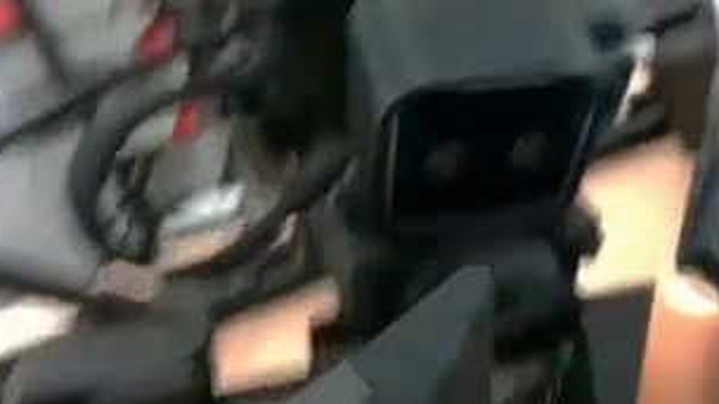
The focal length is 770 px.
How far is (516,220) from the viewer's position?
0.552 ft

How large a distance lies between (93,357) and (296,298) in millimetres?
423

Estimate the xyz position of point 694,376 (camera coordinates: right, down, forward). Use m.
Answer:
(0.039, 0.021, 0.085)

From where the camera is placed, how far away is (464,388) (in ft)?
0.269

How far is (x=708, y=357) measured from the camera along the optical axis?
0.084 meters

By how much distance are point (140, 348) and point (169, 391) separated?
11 mm

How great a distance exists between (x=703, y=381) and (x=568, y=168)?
82 millimetres

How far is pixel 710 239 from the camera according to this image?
8.7 centimetres

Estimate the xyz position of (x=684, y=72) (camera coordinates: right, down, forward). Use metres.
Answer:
(0.226, -0.091, 0.503)

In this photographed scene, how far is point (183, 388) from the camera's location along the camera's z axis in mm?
155

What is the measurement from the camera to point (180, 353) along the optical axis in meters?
0.160

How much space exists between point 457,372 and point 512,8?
0.293 feet

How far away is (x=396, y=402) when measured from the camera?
0.068m

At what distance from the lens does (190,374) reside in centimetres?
15.7

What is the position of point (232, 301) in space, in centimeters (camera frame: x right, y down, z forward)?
(-8.6, 7.0, 58.0)

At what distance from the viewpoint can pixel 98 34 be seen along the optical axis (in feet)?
7.780

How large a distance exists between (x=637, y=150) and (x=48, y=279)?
430 millimetres
